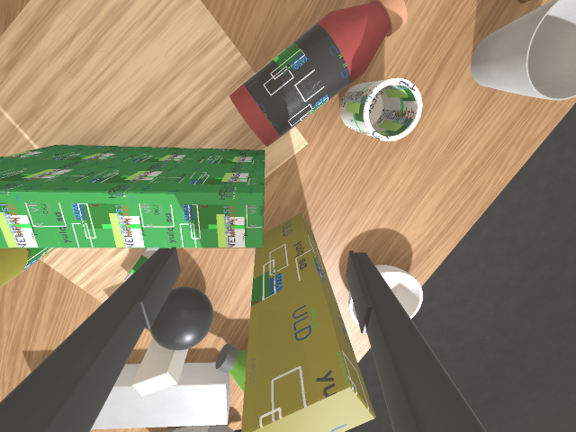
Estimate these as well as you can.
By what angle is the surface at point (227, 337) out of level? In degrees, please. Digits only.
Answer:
0
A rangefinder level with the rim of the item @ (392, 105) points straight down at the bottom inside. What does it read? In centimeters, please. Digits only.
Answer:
6.6
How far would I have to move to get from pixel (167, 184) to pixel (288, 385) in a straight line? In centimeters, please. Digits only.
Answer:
12.5
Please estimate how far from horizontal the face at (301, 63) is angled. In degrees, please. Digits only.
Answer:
22
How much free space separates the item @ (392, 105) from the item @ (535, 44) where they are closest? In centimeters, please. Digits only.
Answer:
7.3
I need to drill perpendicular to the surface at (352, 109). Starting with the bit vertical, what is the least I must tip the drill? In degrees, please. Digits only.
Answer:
90
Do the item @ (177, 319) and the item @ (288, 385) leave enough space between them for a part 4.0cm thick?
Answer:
yes
